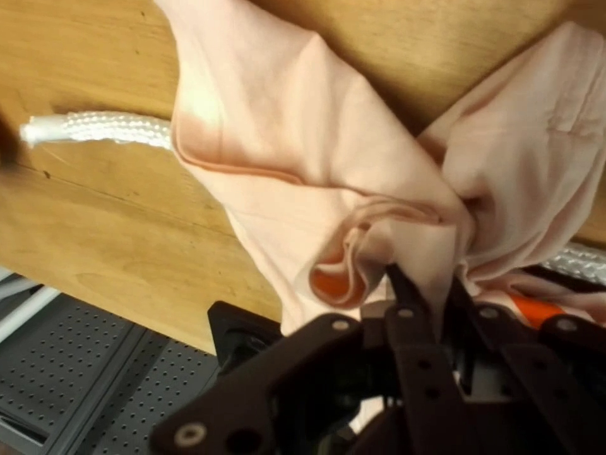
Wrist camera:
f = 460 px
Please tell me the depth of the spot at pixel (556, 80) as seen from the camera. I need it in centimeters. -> Approx. 14.0 centimeters
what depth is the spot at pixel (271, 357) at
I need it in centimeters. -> Approx. 10.7 centimeters
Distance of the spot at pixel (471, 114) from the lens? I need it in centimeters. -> Approx. 15.6 centimeters
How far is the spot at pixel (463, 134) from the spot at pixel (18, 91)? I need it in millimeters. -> Approx. 262 millimeters
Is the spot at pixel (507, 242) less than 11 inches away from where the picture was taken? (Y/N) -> Y
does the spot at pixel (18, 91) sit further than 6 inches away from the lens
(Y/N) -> Y
